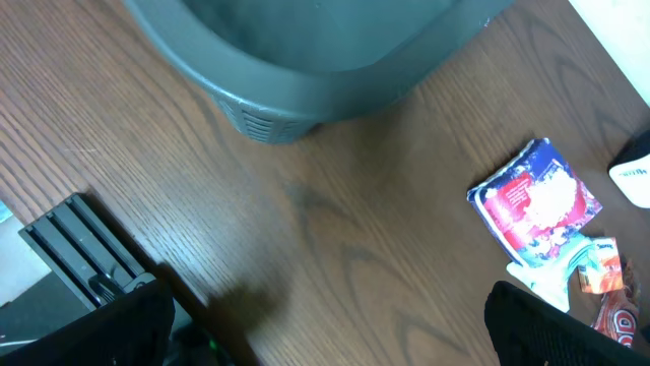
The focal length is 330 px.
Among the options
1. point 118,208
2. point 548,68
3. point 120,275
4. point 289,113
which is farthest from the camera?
point 548,68

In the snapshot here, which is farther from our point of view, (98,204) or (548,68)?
(548,68)

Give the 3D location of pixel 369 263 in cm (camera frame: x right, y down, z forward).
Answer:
(5.2, 10.0, 41.1)

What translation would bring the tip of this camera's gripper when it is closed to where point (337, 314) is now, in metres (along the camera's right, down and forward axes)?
(0.013, 0.124, 0.300)

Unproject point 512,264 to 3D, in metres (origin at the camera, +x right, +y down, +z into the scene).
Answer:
(0.255, 0.112, 0.451)

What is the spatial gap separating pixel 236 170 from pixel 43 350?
339 millimetres

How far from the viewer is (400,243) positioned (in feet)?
1.392

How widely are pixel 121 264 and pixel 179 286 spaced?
0.204 feet

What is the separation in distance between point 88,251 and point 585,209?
0.582m

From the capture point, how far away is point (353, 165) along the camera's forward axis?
1.388 ft

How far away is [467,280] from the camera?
43.9cm

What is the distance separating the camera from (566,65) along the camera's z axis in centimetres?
52.6

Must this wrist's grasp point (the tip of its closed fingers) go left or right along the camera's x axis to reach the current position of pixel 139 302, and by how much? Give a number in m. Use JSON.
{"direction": "left", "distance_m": 0.046}

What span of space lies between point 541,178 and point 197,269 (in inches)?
16.92

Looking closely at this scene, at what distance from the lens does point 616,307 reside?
0.487 m

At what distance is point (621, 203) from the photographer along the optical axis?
51.5cm

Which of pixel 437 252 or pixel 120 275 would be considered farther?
pixel 437 252

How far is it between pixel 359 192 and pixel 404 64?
27.5cm

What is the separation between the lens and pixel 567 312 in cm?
46.4

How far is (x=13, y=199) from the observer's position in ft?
1.103

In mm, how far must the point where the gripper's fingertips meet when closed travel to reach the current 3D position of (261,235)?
302

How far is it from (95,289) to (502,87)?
1.882 feet

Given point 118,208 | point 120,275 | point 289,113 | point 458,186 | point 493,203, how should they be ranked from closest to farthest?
1. point 289,113
2. point 120,275
3. point 118,208
4. point 493,203
5. point 458,186

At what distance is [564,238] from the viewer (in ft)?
1.331

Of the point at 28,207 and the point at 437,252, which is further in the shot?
the point at 437,252

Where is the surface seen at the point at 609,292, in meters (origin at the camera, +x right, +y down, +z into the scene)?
(0.421, 0.162, 0.487)

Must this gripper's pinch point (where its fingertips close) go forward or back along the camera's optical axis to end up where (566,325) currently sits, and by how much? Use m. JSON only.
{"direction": "back", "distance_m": 0.028}
